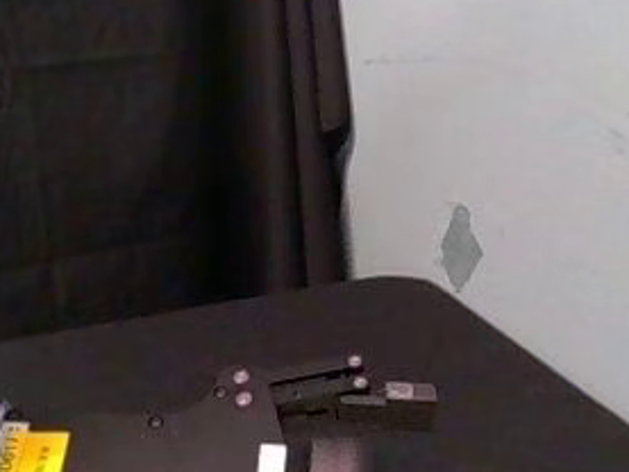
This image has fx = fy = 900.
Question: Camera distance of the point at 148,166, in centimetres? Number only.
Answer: 96.1

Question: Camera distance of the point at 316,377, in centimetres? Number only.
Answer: 30.5

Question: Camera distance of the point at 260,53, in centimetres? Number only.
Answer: 89.5

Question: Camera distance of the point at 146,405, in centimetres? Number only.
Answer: 57.0

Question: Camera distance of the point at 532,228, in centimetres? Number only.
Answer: 63.3

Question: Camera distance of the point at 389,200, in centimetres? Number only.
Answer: 86.4

